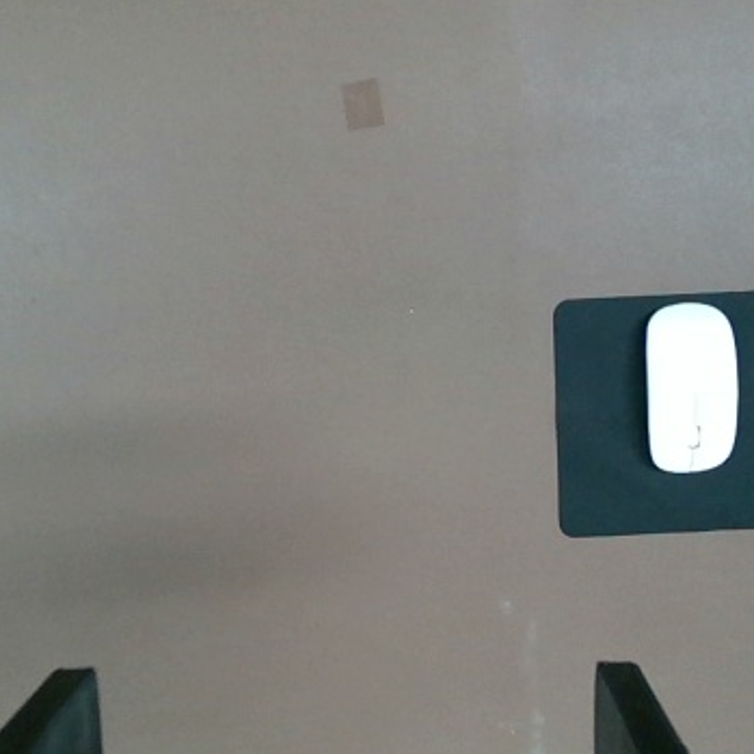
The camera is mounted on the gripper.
delta to the mouse (gripper frame) (centimeters): right: 19.8; up: 3.5; forward: 38.7
